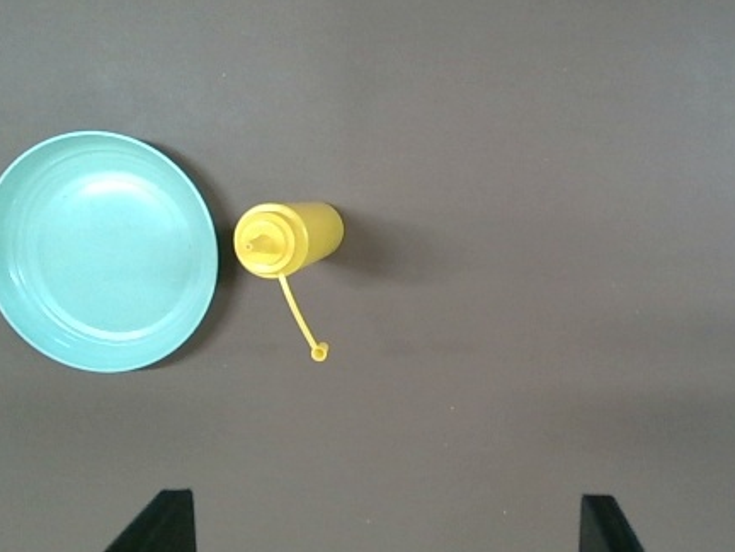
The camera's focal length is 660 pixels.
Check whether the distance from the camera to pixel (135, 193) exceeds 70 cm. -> no
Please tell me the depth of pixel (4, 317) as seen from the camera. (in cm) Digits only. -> 60.9
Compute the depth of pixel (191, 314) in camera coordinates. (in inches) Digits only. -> 22.2
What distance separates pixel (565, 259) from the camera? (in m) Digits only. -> 0.531
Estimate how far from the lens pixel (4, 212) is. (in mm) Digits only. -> 573
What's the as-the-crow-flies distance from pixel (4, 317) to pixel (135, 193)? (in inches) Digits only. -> 6.6
